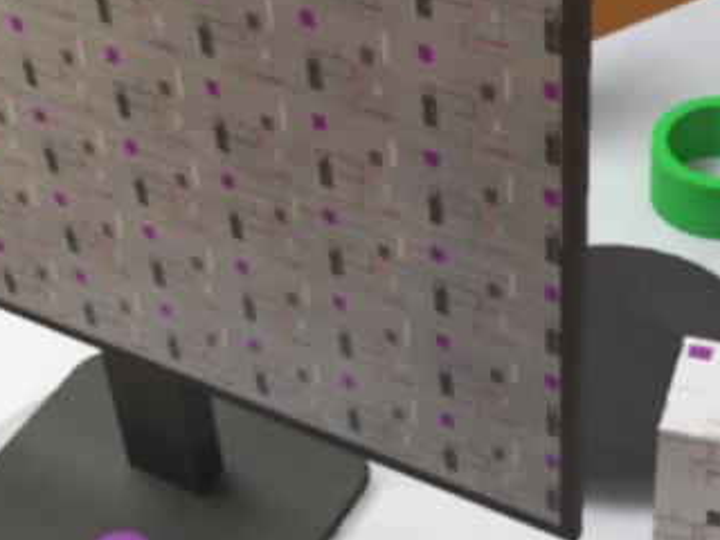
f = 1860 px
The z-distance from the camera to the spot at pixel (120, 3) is 84.5 cm.
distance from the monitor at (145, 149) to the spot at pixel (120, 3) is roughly 8.9 cm
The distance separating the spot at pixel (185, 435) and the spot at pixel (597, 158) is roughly 40.9 cm.
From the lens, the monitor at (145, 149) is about 90.8 cm away.
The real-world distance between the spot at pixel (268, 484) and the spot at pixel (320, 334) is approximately 22.4 cm.
